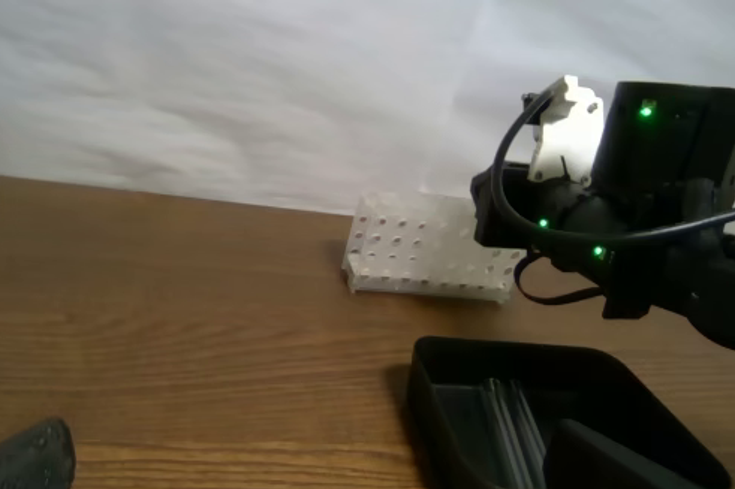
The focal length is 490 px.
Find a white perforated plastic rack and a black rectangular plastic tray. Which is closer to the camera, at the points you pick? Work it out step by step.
White perforated plastic rack: at (413, 251), depth ~ 49.7 cm
Black rectangular plastic tray: at (580, 383), depth ~ 40.5 cm
Compare the depths: 40.5 < 49.7
Closer to the camera: black rectangular plastic tray
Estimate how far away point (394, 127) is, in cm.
60.7
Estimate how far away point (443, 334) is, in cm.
46.4
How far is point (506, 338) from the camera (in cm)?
47.8
